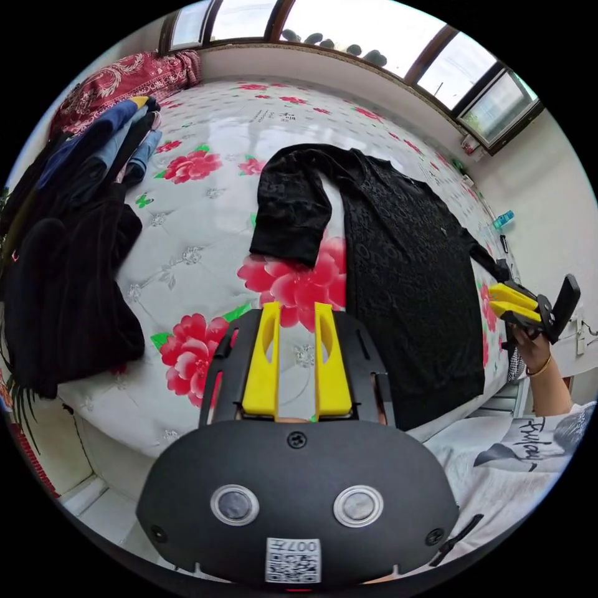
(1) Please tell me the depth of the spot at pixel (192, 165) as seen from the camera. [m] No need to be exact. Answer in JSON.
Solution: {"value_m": 0.27}
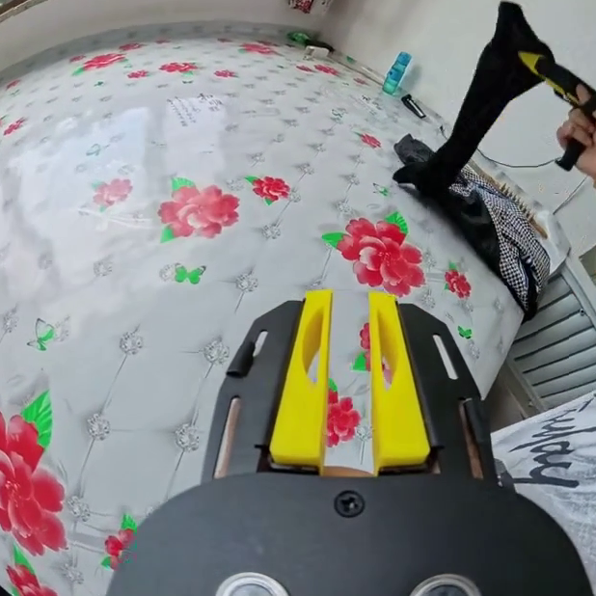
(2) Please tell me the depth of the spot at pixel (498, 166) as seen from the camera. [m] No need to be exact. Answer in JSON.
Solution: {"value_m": 0.91}
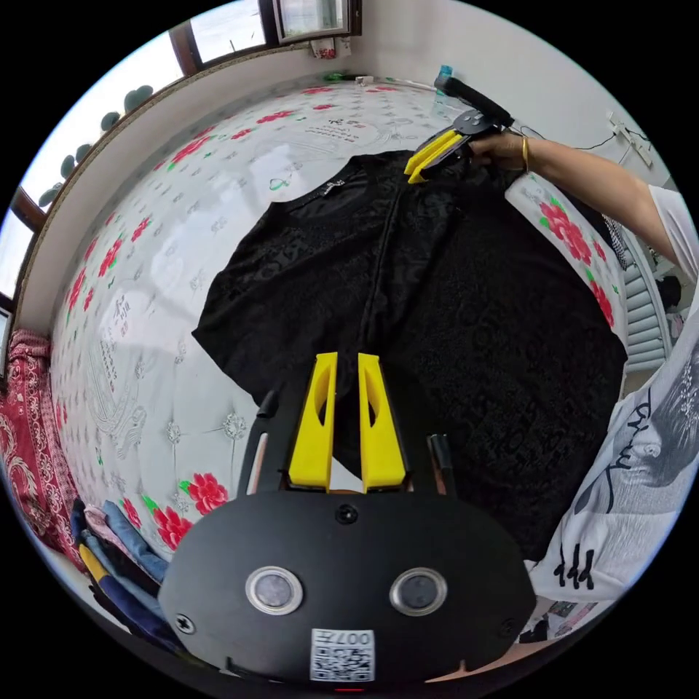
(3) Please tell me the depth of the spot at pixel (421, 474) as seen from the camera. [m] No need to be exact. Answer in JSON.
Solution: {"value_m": 0.06}
